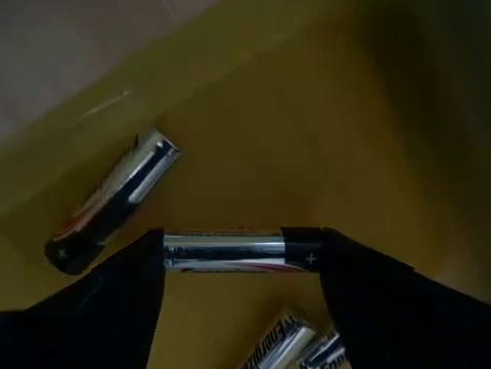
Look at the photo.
Question: What size is the silver-and-dark battery at (x=77, y=244) along its longest edge? Give it in cm. Round it.
Answer: Roughly 5 centimeters.

